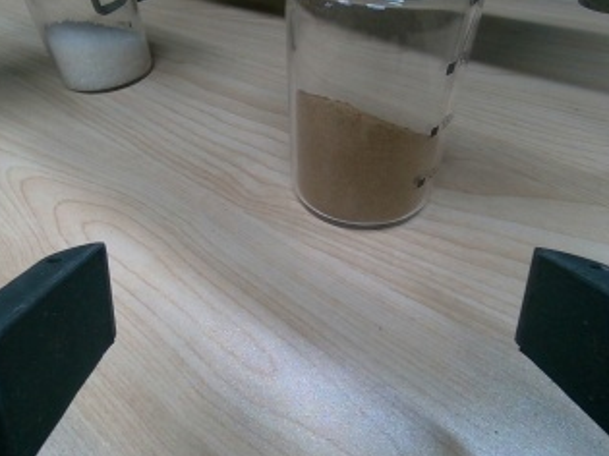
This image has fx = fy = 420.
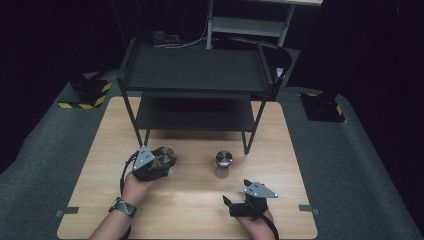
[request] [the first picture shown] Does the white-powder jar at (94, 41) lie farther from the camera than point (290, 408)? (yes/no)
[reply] yes
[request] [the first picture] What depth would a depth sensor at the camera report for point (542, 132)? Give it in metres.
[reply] 0.176 m
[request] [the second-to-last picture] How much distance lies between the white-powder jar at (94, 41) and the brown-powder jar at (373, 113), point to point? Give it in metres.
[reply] 0.152 m
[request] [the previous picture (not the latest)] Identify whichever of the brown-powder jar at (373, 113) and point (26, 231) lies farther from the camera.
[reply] point (26, 231)
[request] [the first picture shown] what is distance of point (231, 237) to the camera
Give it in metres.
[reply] 0.136 m
